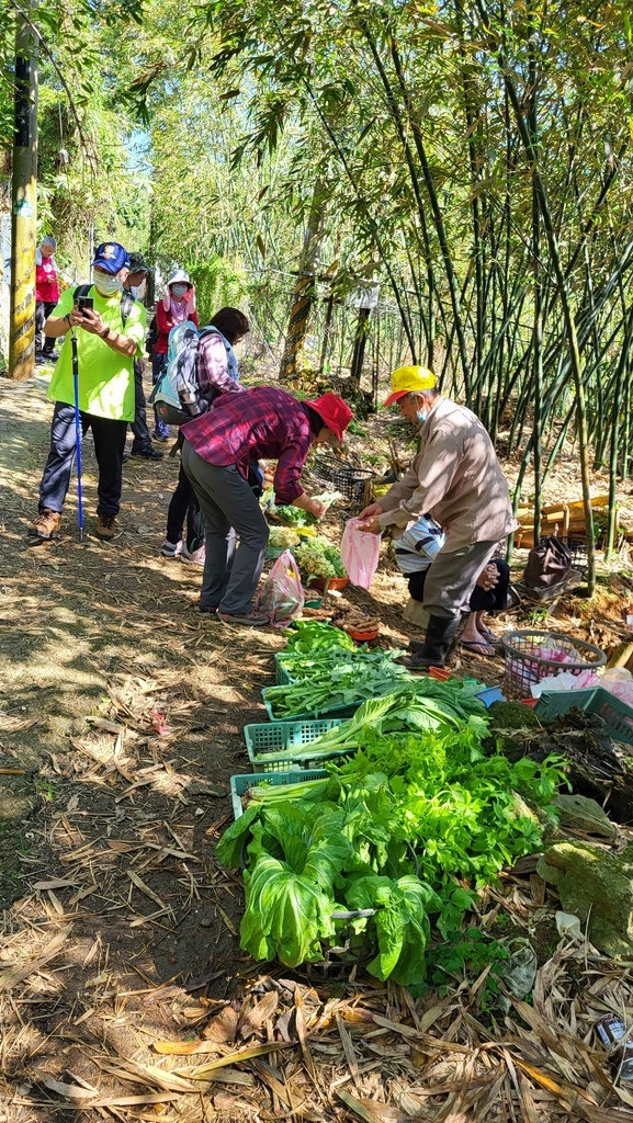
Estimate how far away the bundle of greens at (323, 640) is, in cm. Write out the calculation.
Edge pixels: (282, 651), (355, 650)
Real span ≈ 38.4 cm
Span in pixels = √((355 − 282)² + (651 − 650)²) = 73 px
Focal length ≈ 760 px
Distance = focal length × real span ÷ span in pixels = 760 × 38.4 ÷ 73 = 399.8 cm
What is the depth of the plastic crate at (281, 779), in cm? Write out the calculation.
Edge pixels: (232, 813), (323, 768)
Real span ≈ 37.2 cm
Span in pixels = √((323 − 232)² + (813 − 768)²) = 102 px
Distance = focal length × real span ÷ span in pixels = 760 × 37.2 ÷ 102 = 277.2 cm
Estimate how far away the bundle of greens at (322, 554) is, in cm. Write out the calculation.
Edge pixels: (293, 554), (340, 554)
Real span ≈ 32.1 cm
Span in pixels = 340 − 293 = 47 px
Distance = focal length × real span ÷ span in pixels = 760 × 32.1 ÷ 47 = 519.1 cm
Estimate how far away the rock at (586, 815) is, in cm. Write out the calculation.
Edge pixels: (556, 808), (615, 826)
Real span ≈ 20.9 cm
Span in pixels = √((615 − 556)² + (826 − 808)²) = 62 px
Distance = focal length × real span ÷ span in pixels = 760 × 20.9 ÷ 62 = 256.2 cm
